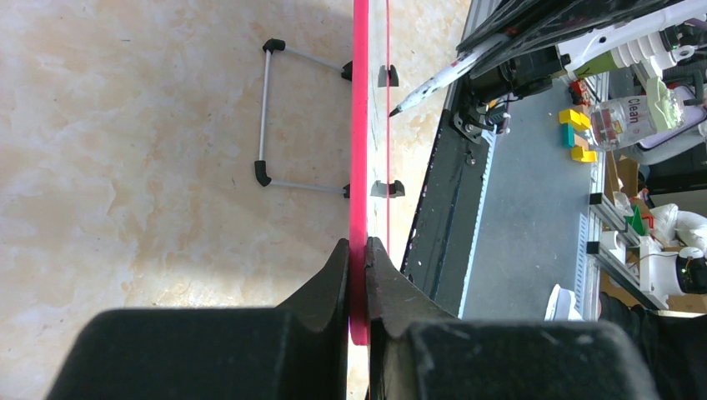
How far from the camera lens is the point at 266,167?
0.360 meters

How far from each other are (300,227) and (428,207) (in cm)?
20.2

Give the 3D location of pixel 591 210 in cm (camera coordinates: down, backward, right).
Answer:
(2.5, -84.9, 55.1)

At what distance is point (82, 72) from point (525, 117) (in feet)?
2.276

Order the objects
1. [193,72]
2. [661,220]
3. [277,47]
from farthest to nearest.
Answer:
[661,220], [277,47], [193,72]

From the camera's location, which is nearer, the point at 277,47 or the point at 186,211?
the point at 186,211

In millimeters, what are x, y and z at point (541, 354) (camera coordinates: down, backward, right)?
(16, -36, 18)

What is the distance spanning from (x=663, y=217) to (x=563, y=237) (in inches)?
110.73

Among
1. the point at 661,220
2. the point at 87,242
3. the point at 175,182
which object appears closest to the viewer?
the point at 87,242

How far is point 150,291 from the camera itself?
0.285m

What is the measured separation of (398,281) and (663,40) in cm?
90.3

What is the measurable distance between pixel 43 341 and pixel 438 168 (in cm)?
45.7

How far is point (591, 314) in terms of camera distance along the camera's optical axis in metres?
0.779

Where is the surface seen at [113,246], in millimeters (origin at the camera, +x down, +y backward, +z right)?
(36, -274, -189)

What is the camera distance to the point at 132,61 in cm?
29.9

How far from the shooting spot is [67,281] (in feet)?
0.835

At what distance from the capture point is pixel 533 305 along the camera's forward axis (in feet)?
2.077

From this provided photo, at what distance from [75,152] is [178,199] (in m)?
0.078

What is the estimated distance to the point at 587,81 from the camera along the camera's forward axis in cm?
93.9

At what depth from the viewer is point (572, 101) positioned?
0.865 metres

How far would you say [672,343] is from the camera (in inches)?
30.97

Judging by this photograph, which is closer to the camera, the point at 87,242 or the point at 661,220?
the point at 87,242

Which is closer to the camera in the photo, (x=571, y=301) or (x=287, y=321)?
(x=287, y=321)
